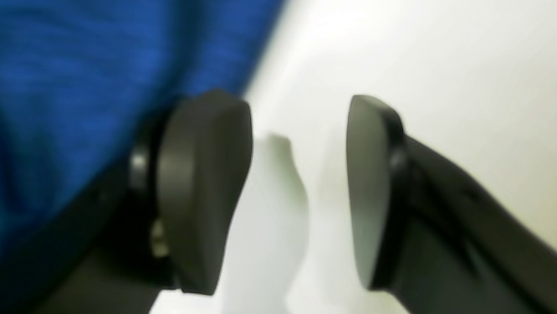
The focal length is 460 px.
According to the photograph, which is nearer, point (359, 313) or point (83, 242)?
point (83, 242)

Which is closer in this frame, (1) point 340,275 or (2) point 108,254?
(2) point 108,254

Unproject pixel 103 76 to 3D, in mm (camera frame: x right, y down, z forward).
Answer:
(-58, -27, 156)

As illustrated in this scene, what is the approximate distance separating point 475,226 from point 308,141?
70mm

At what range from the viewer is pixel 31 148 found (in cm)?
16.1

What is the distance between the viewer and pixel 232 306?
14.0cm

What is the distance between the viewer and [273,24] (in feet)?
0.45

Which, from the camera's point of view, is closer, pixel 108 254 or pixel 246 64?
pixel 108 254

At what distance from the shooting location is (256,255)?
0.14m

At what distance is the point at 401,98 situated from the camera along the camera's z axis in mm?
128

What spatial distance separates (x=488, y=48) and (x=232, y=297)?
10.2 centimetres

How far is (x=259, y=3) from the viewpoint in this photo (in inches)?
5.49

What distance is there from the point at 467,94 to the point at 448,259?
0.07 metres

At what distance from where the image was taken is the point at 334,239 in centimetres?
13.1

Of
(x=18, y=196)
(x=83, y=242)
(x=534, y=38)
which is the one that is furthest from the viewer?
(x=18, y=196)

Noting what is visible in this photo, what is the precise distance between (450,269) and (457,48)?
0.07 m

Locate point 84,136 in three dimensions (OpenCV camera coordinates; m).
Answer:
(-0.065, -0.007, 0.158)

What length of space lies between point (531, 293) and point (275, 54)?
100mm

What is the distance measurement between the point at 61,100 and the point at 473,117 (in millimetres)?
133

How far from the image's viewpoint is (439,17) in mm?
123

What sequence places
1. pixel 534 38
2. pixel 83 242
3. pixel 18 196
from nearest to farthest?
pixel 83 242
pixel 534 38
pixel 18 196

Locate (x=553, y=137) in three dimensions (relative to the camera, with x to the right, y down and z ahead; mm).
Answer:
(71, -5, 114)

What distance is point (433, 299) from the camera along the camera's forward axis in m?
0.08
